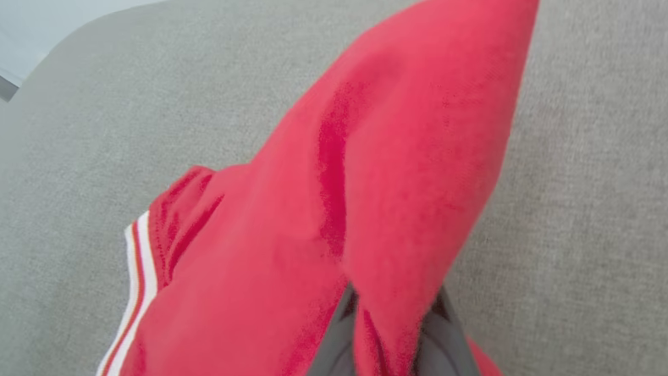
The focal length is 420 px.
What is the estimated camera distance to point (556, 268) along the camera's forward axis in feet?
0.487

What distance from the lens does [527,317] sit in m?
0.145

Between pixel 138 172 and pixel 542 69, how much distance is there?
0.282 metres

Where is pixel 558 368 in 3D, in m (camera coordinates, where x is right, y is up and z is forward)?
(0.079, -0.064, 0.132)

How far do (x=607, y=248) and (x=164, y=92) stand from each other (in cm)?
35.1

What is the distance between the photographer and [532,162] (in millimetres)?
176

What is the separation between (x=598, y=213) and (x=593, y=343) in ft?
0.167

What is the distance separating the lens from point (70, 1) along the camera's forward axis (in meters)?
0.852

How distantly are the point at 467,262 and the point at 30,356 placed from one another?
295mm

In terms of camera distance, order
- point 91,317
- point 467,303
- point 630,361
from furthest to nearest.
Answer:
point 91,317 → point 467,303 → point 630,361

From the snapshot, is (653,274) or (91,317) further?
(91,317)

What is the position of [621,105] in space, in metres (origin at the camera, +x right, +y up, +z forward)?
(0.126, 0.037, 0.169)

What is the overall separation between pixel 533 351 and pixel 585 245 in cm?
4.6

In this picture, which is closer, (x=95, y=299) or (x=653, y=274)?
(x=653, y=274)

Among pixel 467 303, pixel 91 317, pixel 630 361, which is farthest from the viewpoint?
pixel 91 317

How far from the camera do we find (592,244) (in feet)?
0.479

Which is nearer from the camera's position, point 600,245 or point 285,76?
point 600,245

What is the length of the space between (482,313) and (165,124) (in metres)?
0.288

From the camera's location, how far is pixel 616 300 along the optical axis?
13.2 centimetres

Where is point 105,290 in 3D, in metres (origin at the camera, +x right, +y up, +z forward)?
(-0.142, -0.065, 0.280)

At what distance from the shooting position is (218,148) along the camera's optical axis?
30.1 cm

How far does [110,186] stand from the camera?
339 mm

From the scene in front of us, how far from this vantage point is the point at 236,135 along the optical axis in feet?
0.983
